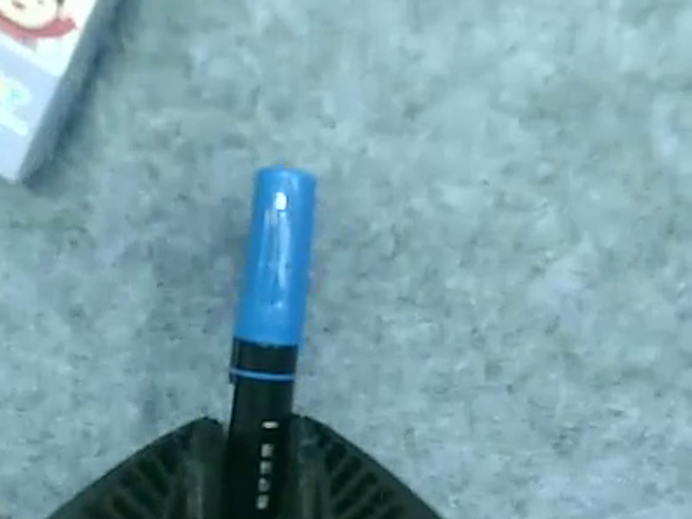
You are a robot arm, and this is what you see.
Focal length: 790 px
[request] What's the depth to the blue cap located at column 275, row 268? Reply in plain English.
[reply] I'd estimate 11.3 cm.
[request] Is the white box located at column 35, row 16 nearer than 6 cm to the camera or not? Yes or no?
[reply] no
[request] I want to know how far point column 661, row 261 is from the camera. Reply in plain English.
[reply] Estimated at 13.2 cm.
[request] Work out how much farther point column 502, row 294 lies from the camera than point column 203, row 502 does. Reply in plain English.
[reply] 2.1 cm farther.
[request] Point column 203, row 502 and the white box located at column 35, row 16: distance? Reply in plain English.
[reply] That's roughly 7.0 cm.
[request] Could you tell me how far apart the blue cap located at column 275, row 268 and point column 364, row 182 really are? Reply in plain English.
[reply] Around 2.2 cm, point to point.
